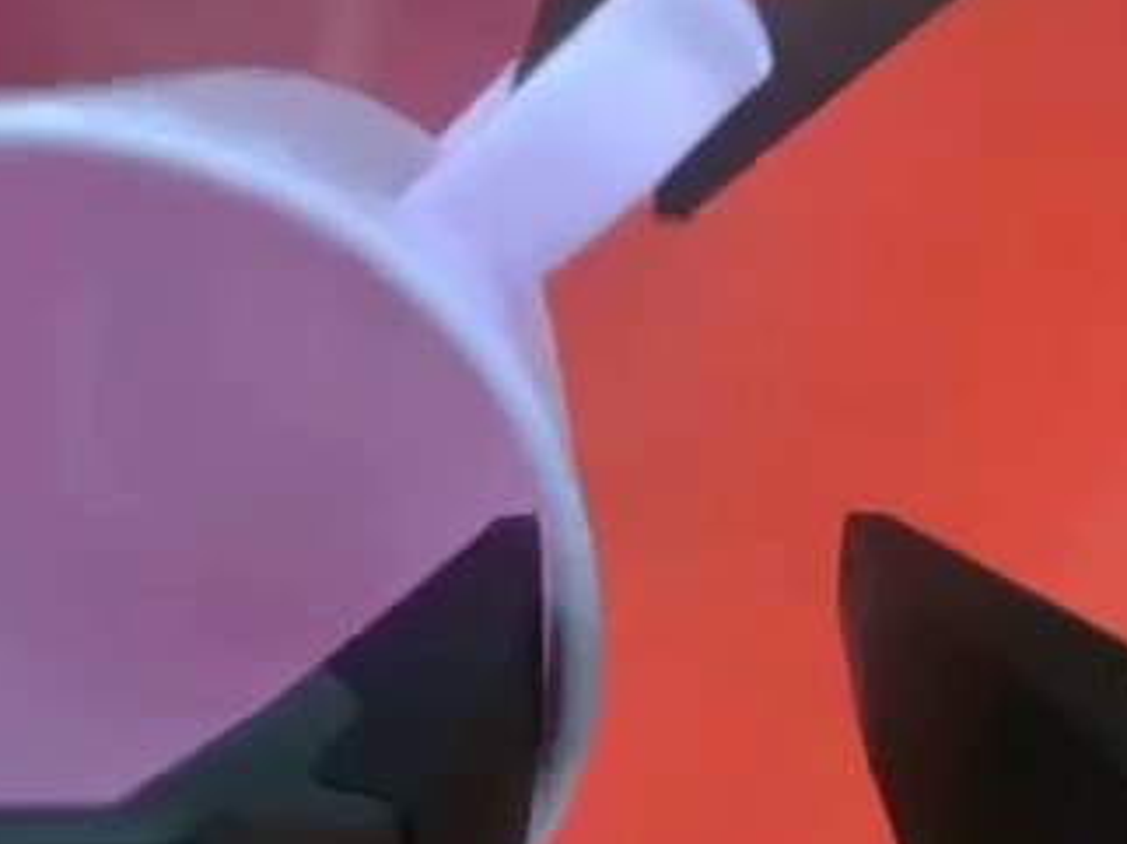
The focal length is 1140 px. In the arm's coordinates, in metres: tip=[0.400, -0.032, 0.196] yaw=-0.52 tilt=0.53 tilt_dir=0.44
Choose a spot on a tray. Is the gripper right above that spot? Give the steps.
Tray: at (1058, 313)
Where the gripper would land: (392, 499)
Error right in the picture ≈ 0.214 m
Error up in the picture ≈ 0.058 m
Picture right, in the arm's axes = (cos(yaw), sin(yaw)) = (cos(-0.52), sin(-0.52)) = (0.868, -0.497)
Picture up, in the arm's axes = (-sin(yaw), cos(yaw)) = (0.497, 0.868)
Move = error right × picture right + error up × picture up = 0.214 × (0.868, -0.497) + 0.058 × (0.497, 0.868) = (0.215, -0.056) m
New position = tip + move = (0.400, -0.032) + (0.215, -0.056) = (0.615, -0.088) m
Distance to move = √(0.215² + (-0.056)²) = 0.222 m
Lined up (within 0.02 m)? 0.222 ≥ 0.02, so no
